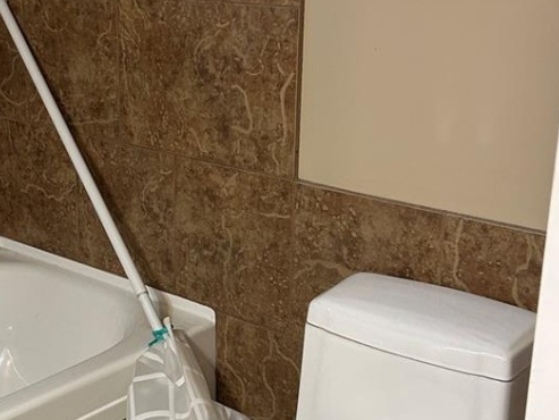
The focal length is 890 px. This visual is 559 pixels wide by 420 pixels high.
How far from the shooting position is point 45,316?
86.9 inches

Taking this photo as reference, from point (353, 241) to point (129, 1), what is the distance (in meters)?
0.74

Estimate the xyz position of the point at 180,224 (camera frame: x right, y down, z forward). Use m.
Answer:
(-0.22, 0.03, 2.01)

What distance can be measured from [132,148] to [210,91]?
29 cm

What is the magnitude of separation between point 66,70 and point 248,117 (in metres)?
0.57

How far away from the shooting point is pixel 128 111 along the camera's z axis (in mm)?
2036

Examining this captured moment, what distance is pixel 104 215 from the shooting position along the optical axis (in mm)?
2017

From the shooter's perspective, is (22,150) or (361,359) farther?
(22,150)

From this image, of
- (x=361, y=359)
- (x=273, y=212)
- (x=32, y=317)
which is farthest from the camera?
(x=32, y=317)

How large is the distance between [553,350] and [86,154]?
167 cm

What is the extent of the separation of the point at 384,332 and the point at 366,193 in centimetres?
36

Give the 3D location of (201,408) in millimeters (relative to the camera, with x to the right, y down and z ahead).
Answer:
(-154, 390, 1746)

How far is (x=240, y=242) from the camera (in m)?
1.91

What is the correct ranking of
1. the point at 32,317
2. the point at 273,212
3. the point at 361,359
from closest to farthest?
1. the point at 361,359
2. the point at 273,212
3. the point at 32,317

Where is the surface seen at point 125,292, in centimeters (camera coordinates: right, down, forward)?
(-37, 20, 213)

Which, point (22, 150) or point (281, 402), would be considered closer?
point (281, 402)

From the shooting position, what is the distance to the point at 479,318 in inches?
57.6

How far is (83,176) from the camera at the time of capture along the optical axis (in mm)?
2048

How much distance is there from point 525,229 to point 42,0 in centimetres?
127

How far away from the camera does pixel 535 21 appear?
4.74 ft

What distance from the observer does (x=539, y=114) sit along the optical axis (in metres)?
1.47

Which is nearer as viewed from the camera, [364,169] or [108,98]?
[364,169]

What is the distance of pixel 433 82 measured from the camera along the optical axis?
61.8 inches
